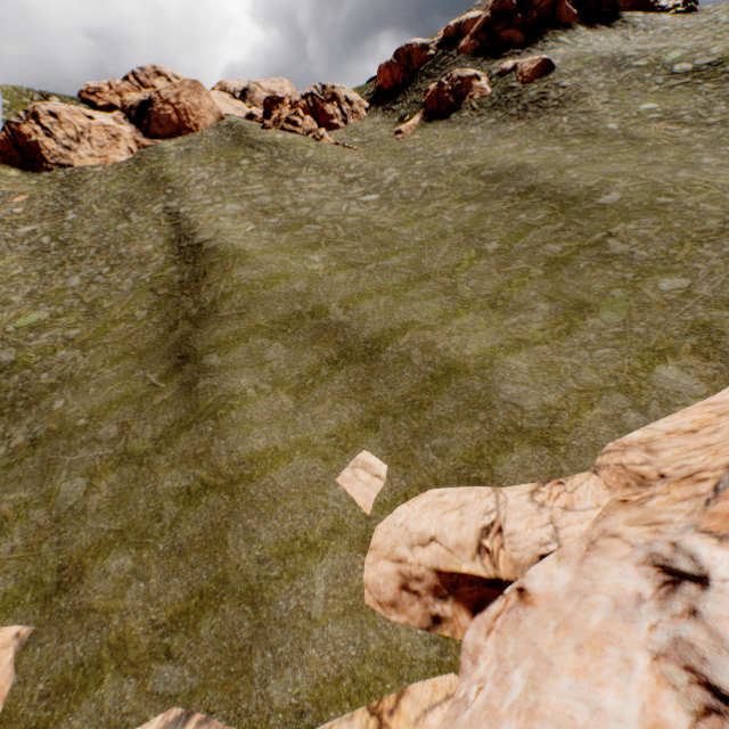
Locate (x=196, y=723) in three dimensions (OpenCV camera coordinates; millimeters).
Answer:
(-3608, 7718, 7828)

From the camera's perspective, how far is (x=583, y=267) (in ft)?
52.1

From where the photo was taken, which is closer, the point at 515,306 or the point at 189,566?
the point at 189,566

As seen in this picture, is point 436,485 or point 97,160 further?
point 97,160

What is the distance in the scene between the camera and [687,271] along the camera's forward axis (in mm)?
13977

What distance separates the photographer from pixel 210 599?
9445 millimetres

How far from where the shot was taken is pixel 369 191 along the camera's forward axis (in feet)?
90.7

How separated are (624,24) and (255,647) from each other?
5909 cm

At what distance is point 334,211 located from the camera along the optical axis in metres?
25.3

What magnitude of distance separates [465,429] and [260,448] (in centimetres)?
679

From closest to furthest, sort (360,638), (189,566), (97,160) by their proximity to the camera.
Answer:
1. (360,638)
2. (189,566)
3. (97,160)

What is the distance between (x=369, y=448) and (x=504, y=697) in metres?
7.04

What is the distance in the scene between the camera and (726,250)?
1417 cm

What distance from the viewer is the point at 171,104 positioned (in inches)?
1612

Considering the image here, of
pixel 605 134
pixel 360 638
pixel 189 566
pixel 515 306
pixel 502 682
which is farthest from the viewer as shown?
pixel 605 134

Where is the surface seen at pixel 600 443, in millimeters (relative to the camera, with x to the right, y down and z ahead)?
(6722, 2252, 10367)

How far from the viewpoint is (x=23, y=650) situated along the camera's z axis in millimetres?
9852

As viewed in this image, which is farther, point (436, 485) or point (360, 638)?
point (436, 485)

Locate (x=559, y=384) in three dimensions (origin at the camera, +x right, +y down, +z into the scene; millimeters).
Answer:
(6461, 659, 12055)

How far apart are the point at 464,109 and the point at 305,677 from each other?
141ft

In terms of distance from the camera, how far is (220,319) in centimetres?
1744

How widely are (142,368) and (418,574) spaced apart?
14.8 metres

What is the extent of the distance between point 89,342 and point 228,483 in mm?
13613
